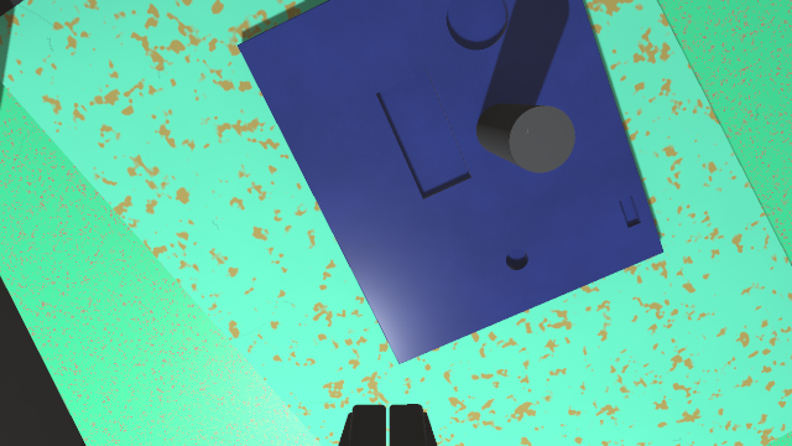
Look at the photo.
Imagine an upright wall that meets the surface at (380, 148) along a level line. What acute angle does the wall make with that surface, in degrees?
About 90°.
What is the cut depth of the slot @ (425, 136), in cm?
About 0.4 centimeters.
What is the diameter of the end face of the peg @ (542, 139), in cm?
About 2.5 centimeters.
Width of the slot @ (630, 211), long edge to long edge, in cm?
About 0.7 centimeters.
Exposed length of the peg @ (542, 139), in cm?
About 6.4 centimeters.
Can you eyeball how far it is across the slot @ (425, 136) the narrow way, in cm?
About 2.7 centimeters.
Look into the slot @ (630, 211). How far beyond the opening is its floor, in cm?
About 0.4 centimeters.
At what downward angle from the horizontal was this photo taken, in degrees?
About 75°.
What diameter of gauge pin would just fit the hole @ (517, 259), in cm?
About 1.2 centimeters.
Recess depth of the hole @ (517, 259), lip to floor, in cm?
About 0.6 centimeters.
